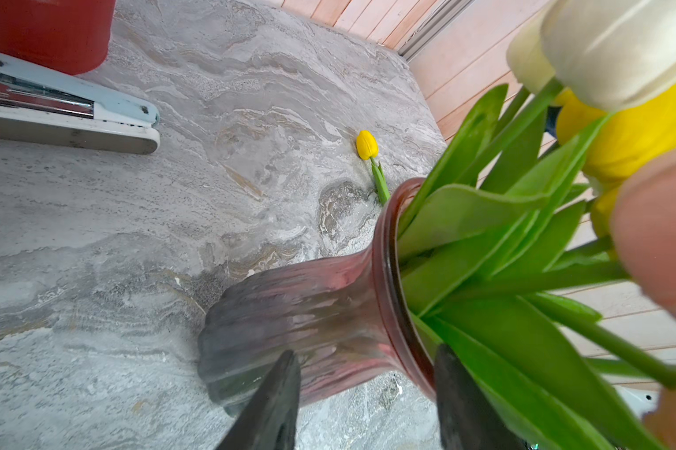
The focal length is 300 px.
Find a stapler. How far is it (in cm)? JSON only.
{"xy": [38, 105], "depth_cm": 20.4}
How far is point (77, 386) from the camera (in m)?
0.186
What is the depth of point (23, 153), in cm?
21.0
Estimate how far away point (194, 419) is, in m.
0.218
